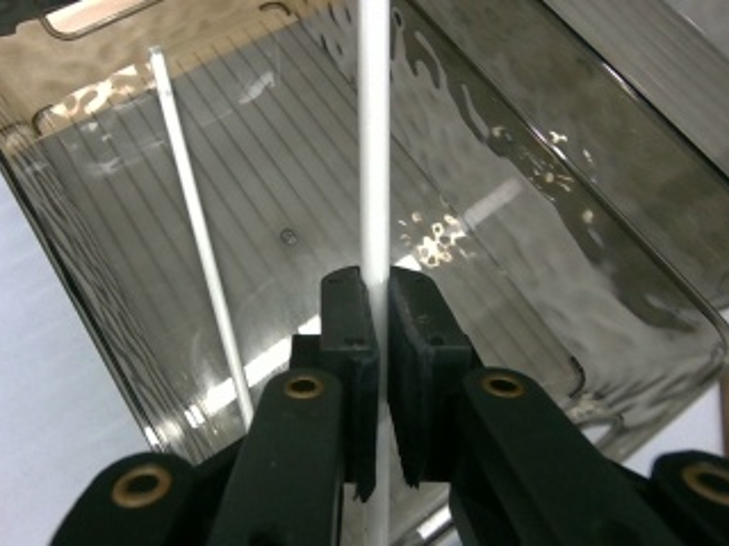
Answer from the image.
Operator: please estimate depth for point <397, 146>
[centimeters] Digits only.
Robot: 24.8
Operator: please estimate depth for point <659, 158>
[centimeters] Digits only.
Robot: 18.3
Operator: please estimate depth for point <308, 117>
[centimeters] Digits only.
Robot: 24.9
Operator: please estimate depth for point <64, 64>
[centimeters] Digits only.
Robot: 22.7
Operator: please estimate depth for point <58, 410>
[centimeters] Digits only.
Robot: 19.2
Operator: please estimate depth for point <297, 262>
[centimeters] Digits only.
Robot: 22.2
